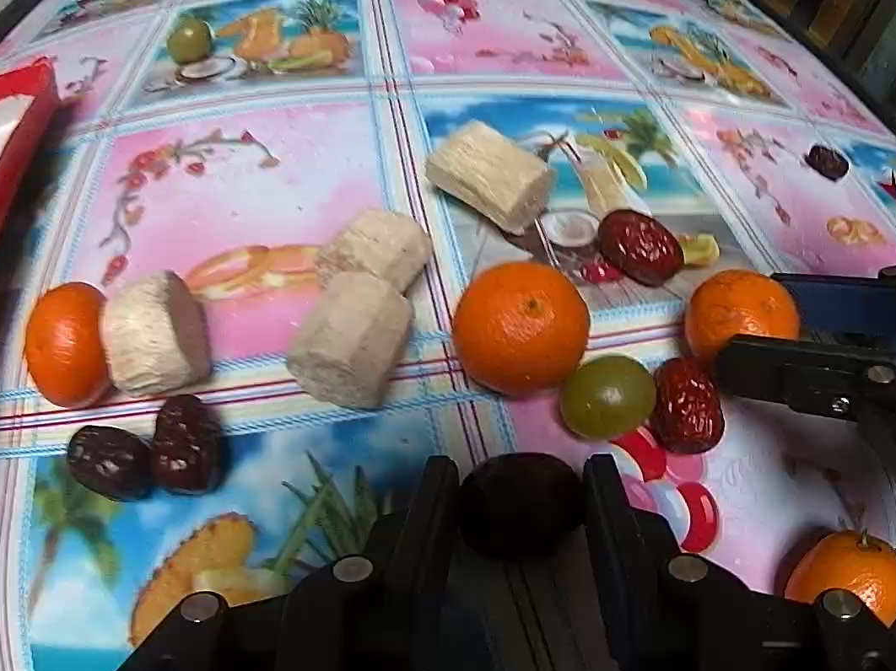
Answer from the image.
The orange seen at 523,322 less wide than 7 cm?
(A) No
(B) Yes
B
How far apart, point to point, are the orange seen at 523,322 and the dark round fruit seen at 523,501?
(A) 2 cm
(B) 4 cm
B
